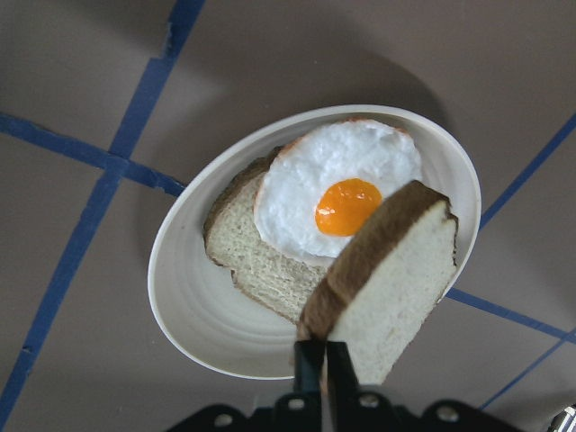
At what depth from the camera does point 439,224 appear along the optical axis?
175 millimetres

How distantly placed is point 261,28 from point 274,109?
3.7 cm

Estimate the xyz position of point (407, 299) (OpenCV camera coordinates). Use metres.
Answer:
(0.051, 0.036, 0.181)

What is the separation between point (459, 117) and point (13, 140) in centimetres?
22.5

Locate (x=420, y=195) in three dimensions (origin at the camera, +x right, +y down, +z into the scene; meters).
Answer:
(0.053, -0.008, 0.171)

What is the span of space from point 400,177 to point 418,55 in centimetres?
6.2

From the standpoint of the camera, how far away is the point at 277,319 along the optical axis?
29.0 centimetres

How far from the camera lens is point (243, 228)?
21.7cm

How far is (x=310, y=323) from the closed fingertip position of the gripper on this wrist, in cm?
1.7

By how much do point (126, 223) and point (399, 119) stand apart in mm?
147

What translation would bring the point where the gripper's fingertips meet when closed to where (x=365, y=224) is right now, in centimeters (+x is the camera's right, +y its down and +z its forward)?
(1.9, -5.4, 1.1)

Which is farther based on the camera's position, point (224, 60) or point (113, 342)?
point (113, 342)

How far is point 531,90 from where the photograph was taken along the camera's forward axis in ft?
0.791

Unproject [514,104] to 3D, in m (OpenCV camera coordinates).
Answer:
(0.131, -0.065, 0.243)

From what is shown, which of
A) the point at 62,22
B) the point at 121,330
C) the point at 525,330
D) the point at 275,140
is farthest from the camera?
the point at 525,330

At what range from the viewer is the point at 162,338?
0.904 feet

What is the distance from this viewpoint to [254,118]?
8.04 inches

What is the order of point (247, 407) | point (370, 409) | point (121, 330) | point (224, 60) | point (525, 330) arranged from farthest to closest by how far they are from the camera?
point (525, 330), point (247, 407), point (121, 330), point (224, 60), point (370, 409)

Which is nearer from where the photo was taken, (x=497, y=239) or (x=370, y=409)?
(x=370, y=409)

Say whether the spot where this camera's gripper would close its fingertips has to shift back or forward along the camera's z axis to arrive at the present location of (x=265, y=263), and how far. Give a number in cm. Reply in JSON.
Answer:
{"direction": "forward", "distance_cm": 7.4}

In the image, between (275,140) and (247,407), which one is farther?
(247,407)

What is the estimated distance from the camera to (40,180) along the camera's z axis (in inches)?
7.61

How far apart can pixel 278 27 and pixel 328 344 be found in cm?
13.5

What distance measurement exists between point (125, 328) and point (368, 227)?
0.574ft

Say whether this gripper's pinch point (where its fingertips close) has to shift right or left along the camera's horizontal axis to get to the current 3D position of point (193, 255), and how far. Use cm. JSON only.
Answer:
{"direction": "left", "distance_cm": 6.6}

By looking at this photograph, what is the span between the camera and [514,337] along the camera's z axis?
0.404m

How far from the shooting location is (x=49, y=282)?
22.6 centimetres
